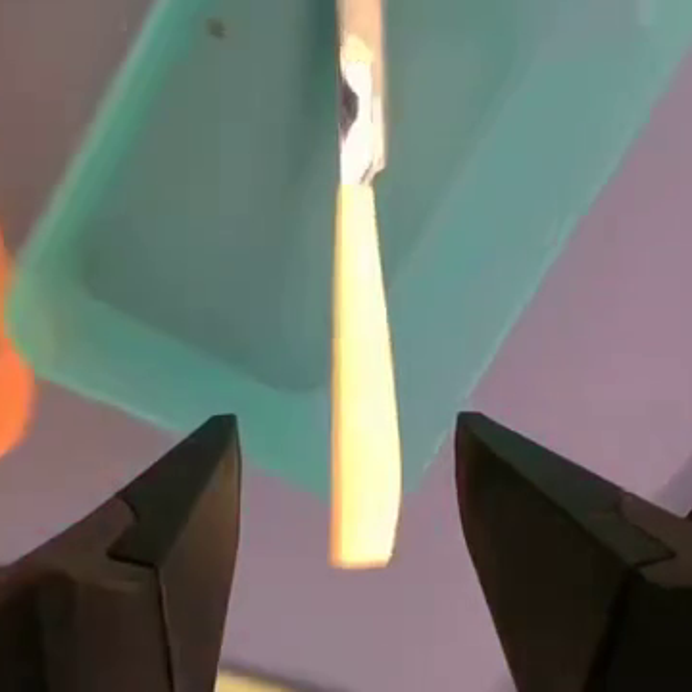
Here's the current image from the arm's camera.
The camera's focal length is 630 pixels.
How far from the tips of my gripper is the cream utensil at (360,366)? The cream utensil at (360,366) is 6.7 cm away.
